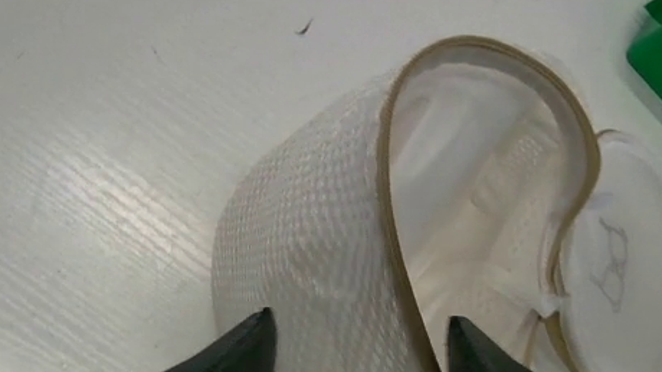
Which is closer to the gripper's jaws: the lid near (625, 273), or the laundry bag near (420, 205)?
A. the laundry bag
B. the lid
A. the laundry bag
